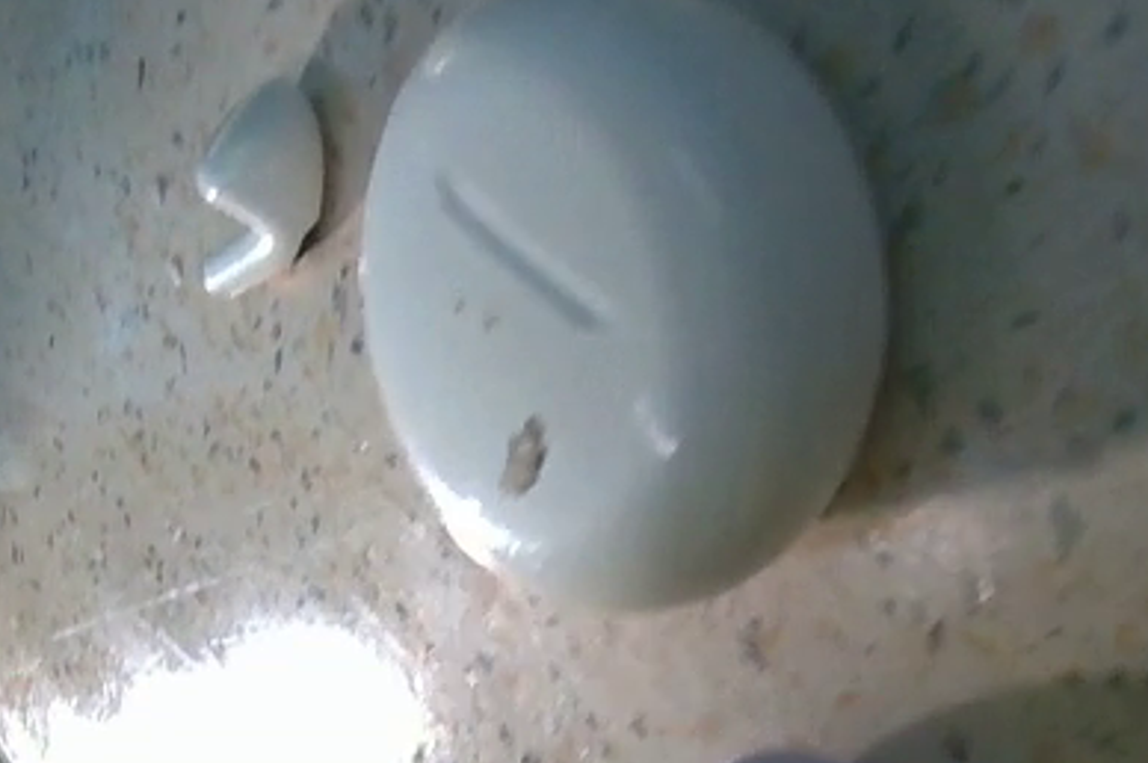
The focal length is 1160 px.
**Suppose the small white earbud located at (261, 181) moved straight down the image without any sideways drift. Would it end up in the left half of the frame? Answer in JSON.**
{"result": "yes"}

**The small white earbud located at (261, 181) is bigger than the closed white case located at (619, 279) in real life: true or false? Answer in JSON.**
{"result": "false"}

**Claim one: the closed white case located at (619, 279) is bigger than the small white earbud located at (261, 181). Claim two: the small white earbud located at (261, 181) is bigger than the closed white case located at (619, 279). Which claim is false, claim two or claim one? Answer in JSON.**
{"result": "claim two"}

